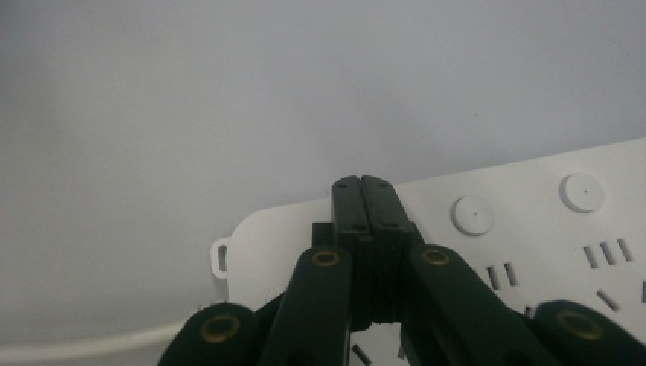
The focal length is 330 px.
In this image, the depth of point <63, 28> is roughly 18.1 centimeters.
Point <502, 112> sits 16.7 centimeters from the camera.
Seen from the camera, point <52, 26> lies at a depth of 18.1 centimeters.
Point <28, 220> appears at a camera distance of 14.8 centimeters.
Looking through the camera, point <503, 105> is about 16.8 centimeters away.
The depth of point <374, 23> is 18.4 centimeters.
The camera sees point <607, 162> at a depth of 12.4 centimeters.
